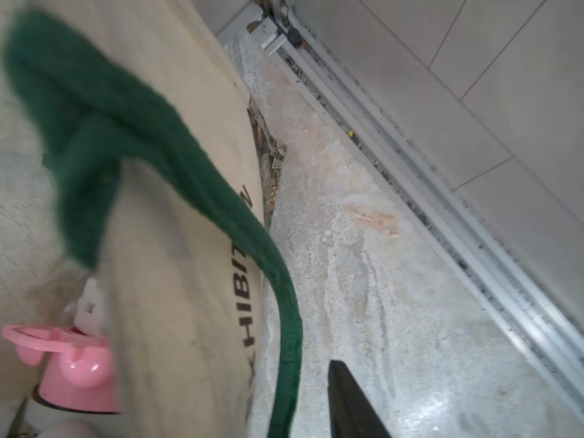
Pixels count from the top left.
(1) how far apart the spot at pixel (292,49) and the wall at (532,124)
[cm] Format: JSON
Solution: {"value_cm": 24.5}
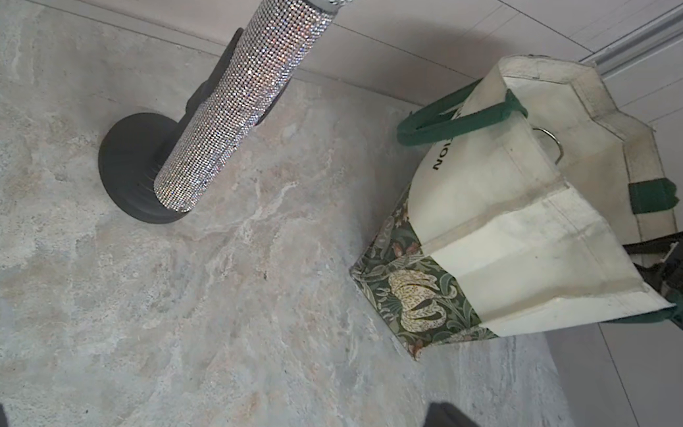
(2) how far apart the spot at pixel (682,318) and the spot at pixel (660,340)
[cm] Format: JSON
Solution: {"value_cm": 22.8}
